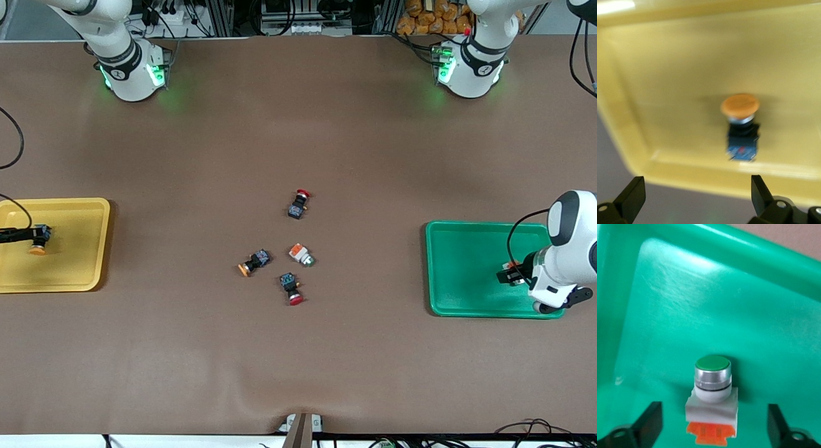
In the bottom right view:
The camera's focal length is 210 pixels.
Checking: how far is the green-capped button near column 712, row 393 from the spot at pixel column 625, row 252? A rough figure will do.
113 millimeters
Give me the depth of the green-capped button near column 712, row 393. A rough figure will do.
146 millimeters
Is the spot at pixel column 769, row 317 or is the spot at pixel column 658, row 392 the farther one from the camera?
the spot at pixel column 658, row 392
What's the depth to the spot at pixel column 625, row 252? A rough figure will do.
146 millimeters
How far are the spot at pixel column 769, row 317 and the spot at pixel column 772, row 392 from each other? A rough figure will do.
62 millimeters
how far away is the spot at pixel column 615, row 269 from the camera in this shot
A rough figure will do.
149 millimeters
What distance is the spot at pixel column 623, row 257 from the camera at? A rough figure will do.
148 millimeters
